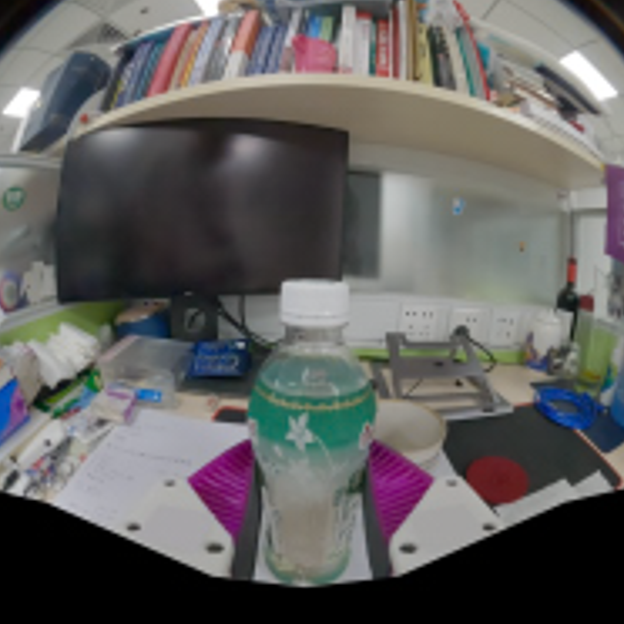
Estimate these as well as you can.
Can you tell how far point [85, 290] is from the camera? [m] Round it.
0.41 metres
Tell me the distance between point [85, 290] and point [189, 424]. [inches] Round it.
13 inches
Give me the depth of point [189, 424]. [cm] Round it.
35 centimetres
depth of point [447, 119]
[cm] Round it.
36 centimetres
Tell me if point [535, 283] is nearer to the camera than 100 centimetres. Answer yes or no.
yes
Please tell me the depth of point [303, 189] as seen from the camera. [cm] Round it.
48 centimetres
